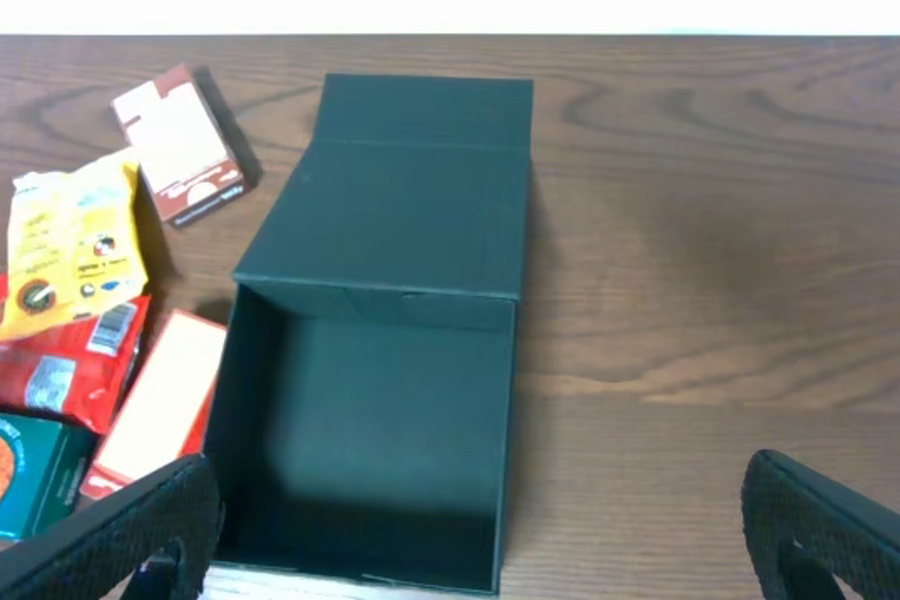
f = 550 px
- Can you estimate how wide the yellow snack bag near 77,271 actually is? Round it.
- ~11 centimetres.
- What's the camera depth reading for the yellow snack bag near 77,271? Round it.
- ~43 centimetres.
